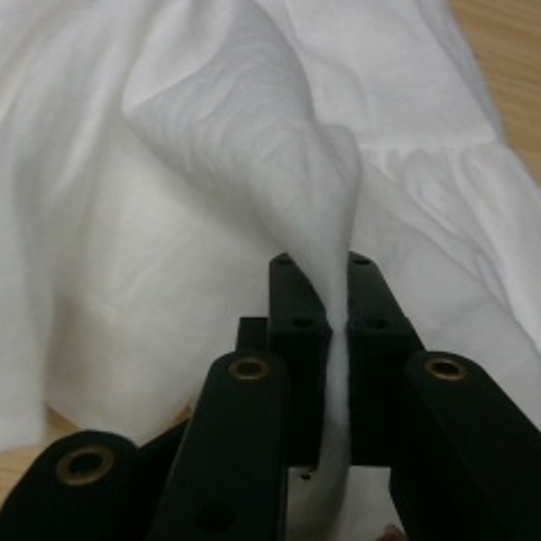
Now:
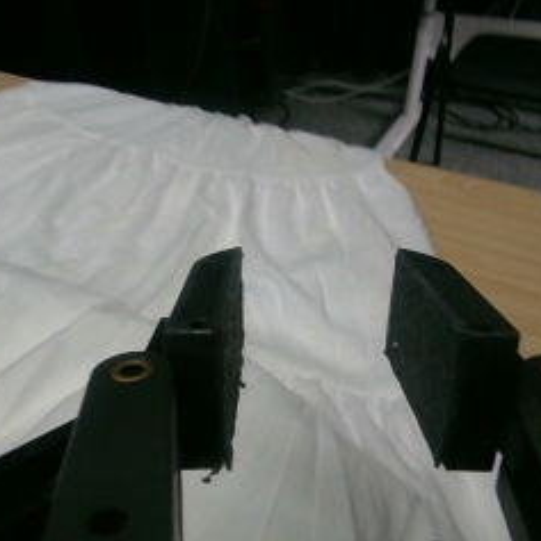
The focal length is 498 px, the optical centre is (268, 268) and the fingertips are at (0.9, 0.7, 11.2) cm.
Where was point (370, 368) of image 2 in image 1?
[372, 116]
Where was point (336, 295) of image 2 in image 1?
[310, 21]
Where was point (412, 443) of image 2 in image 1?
[438, 201]
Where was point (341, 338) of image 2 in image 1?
[325, 77]
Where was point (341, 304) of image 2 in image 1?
[320, 34]
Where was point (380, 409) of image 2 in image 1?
[390, 164]
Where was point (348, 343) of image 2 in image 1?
[335, 83]
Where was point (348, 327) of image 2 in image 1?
[331, 59]
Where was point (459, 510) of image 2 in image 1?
[508, 287]
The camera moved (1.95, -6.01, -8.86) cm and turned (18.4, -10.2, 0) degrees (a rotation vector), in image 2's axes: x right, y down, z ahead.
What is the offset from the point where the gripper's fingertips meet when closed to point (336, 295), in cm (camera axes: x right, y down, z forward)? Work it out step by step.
Same point in image 1: (310, 21)
Lens distortion: small
Without the rotation = (310, 21) rotated by (-18.4, 10.2, 0) degrees = (394, 194)
Disparity in y = 194 − 295 = -101 px
Pixels from centre = 194 − 268 = -74 px
Depth = (focal length × move down − pixels from centre × move ahead) ÷ disparity = (498 × (-6.01) − (-74) × (-8.86)) ÷ (-101) = (-2992.98 − 655.64) ÷ (-101) = -3648.62 ÷ (-101) = 36.1 cm
Right of the camera = (x − centre x) × depth ÷ focal length = (336 − 268) × 36.1 ÷ 498 = 4.9 cm
Down from the camera = (y − centre y) × depth ÷ focal length = (295 − 268) × 36.1 ÷ 498 = 2.0 cm
From the fingertips = (right, down, depth) − fingertips = (4.9, 2.0, 36.1) − (0.9, 0.7, 11.2) = (4.0, 1.3, 24.9) cm
Would the fingertips close on that exact spot? no
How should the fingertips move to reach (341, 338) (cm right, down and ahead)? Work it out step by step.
Same point in image 1: (325, 77)
Lens distortion: small
Without the rotation = (325, 77) rotated by (-18.4, 10.2, 0) degrees = (411, 242)
Disparity in y = 242 − 338 = -96 px
Pixels from centre = 242 − 268 = -26 px
Depth = (focal length × move down − pixels from centre × move ahead) ÷ disparity = (498 × (-6.01) − (-26) × (-8.86)) ÷ (-96) = (-2992.98 − 230.36) ÷ (-96) = -3223.34 ÷ (-96) = 33.6 cm
Right of the camera = (x − centre x) × depth ÷ focal length = (341 − 268) × 33.6 ÷ 498 = 4.9 cm
Down from the camera = (y − centre y) × depth ÷ focal length = (338 − 268) × 33.6 ÷ 498 = 4.7 cm
From the fingertips = (right, down, depth) − fingertips = (4.9, 4.7, 33.6) − (0.9, 0.7, 11.2) = (4.0, 4.0, 22.4) cm
Would the fingertips close on that exact spot? no
